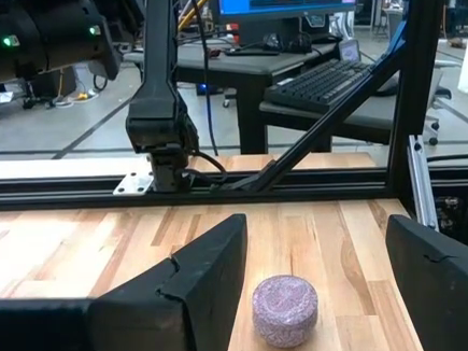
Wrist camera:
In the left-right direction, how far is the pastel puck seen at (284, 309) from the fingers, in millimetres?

Left 13 millimetres.

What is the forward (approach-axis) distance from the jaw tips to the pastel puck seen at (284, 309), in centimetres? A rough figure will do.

15 centimetres.

